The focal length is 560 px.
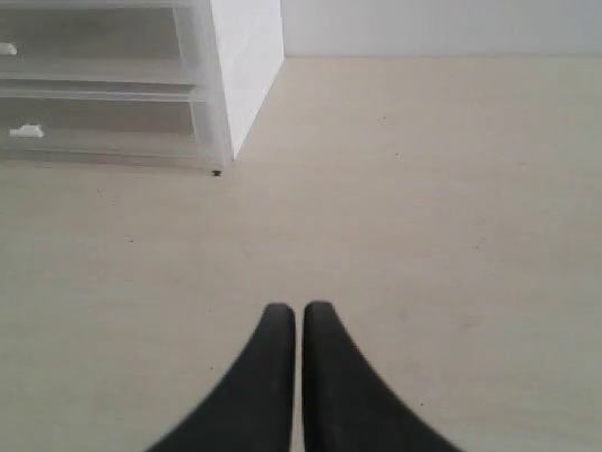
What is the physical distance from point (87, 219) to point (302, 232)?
0.170 meters

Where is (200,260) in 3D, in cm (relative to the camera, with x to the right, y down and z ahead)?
(-7.0, 2.4, 39.2)

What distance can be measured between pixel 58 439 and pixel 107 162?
0.266 meters

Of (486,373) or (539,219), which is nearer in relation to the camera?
(486,373)

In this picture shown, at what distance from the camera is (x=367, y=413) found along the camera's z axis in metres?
0.078

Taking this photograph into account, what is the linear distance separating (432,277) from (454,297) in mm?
21

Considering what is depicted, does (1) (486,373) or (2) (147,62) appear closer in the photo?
(1) (486,373)

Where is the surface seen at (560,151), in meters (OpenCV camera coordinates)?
(0.219, -0.062, 0.468)

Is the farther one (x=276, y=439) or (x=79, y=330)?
(x=79, y=330)

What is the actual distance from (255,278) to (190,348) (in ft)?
0.214

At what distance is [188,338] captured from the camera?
1.110 feet

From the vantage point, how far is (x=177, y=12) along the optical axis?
15.76 inches

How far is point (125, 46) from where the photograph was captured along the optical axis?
428 mm

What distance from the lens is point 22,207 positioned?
455 mm

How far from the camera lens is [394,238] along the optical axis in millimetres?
395

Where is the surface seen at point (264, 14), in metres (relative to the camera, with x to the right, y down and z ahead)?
(-0.037, -0.219, 0.565)

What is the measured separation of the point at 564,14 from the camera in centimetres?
58.2

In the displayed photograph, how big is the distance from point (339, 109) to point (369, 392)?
493 mm

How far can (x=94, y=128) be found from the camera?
0.478 m

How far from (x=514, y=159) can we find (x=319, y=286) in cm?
21.5

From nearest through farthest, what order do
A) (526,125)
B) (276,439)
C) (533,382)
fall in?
(276,439) < (533,382) < (526,125)

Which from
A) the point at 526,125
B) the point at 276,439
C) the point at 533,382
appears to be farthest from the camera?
the point at 526,125

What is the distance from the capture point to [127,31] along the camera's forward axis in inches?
16.49
